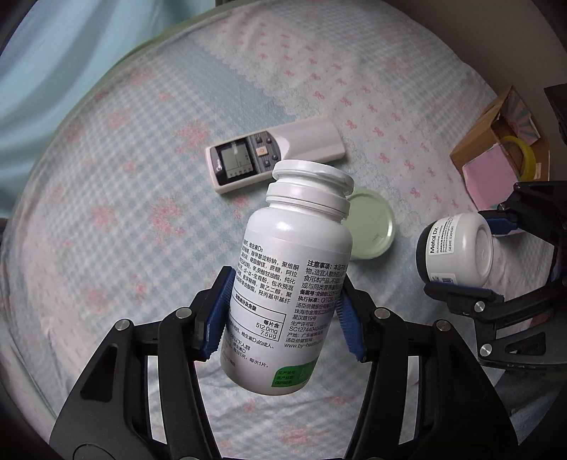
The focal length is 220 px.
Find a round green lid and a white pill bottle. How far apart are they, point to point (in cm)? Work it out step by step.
Round green lid: pixel (371, 222), depth ≈ 20.1 cm
White pill bottle: pixel (296, 245), depth ≈ 7.8 cm
Offset across the image ≈ 8.1 cm
Depth offset = 20.1 - 7.8 = 12.3 cm
Straight-line distance = √(offset across the image² + depth offset²) = √(8.1² + 12.3²) = 14.7 cm
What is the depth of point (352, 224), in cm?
19.9
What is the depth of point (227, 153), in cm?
22.9
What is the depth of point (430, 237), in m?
0.126
